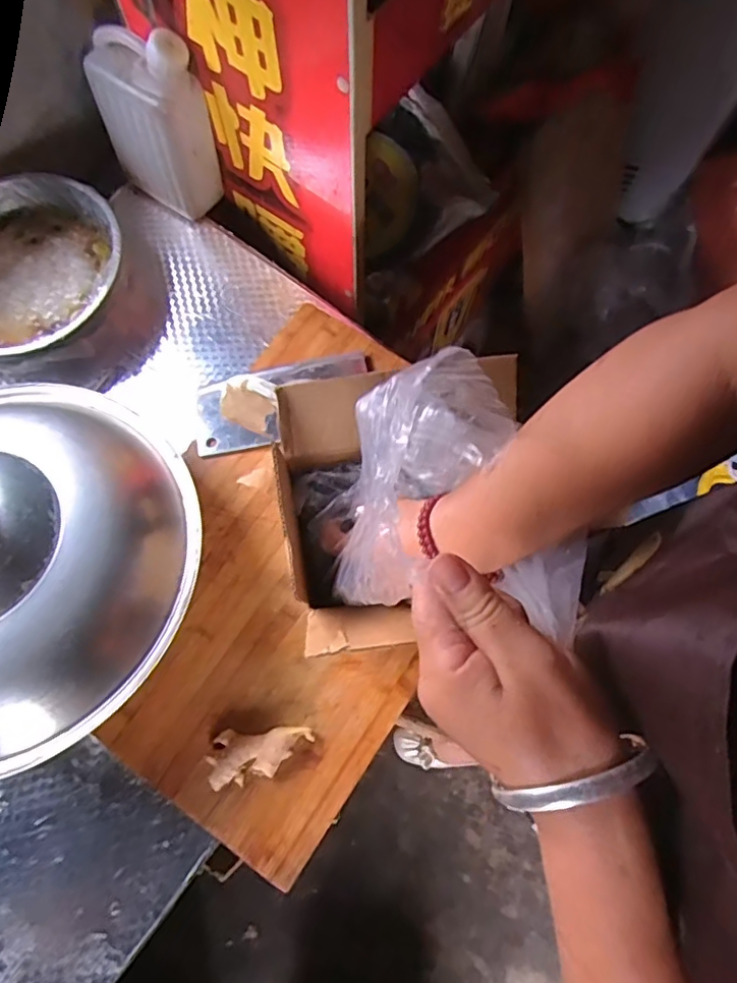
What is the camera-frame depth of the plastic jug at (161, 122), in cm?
64.5
